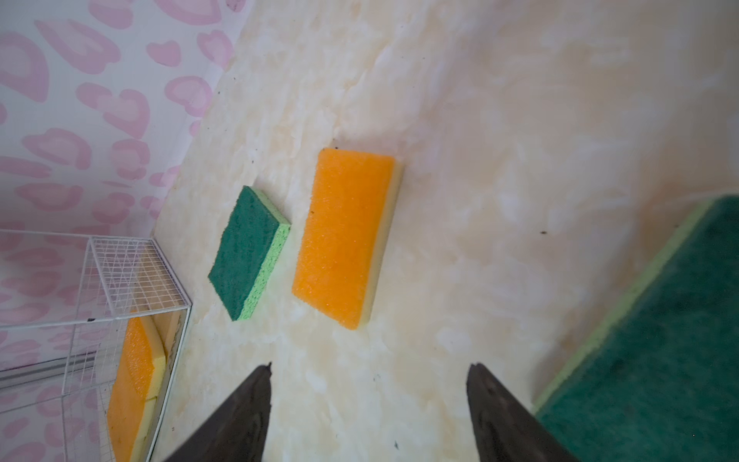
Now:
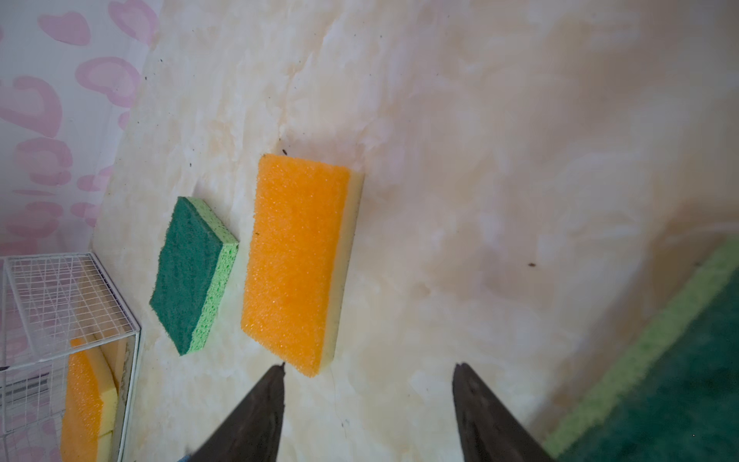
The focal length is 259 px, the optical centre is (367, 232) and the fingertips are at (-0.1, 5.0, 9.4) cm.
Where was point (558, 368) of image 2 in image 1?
[565, 318]
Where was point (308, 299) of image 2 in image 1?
[354, 263]
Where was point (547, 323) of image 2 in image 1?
[555, 281]
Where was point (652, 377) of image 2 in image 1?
[636, 308]
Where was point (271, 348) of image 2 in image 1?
[318, 307]
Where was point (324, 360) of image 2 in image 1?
[362, 318]
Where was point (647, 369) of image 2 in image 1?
[633, 303]
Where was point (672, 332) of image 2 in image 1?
[654, 273]
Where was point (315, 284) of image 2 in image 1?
[361, 250]
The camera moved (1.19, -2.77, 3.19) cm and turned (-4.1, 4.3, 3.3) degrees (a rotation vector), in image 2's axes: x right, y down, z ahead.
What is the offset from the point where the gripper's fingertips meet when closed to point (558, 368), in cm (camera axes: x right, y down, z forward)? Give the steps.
Same point in image 1: (565, 318)
Lens distortion: small
Without the rotation = (565, 318) rotated by (4.1, -4.3, -3.3) degrees = (536, 284)
Parallax in y = 284 − 368 = -84 px
Pixels from centre = 284 − 232 = 52 px
Depth = (focal length × move down − pixels from centre × move ahead) / parallax = (259 × (-2.77) − 52 × 3.19) / (-84) = (-717.43 − 165.88) / (-84) = -883.31 / (-84) = 10.5 cm
Right of the camera ≈ 7.8 cm
Down from the camera ≈ 5.2 cm
Offset = (right, down, depth) − fingertips = (7.8, 5.2, 10.5) − (-0.1, 5.0, 9.4) = (7.9, 0.2, 1.1) cm
Is that point where the fingertips would close? no
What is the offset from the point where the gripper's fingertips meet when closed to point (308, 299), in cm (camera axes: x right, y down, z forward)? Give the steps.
Same point in image 1: (354, 263)
Lens distortion: small
Without the rotation = (354, 263) rotated by (4.1, -4.3, -3.3) degrees = (336, 246)
Parallax in y = 246 − 299 = -53 px
Pixels from centre = 246 − 232 = 14 px
Depth = (focal length × move down − pixels from centre × move ahead) / parallax = (259 × (-2.77) − 14 × 3.19) / (-53) = (-717.43 − 44.66) / (-53) = -762.09 / (-53) = 14.4 cm
Right of the camera ≈ -3.3 cm
Down from the camera ≈ 3.5 cm
Offset = (right, down, depth) − fingertips = (-3.3, 3.5, 14.4) − (-0.1, 5.0, 9.4) = (-3.2, -1.5, 5.0) cm
Is that point where the fingertips would close? no
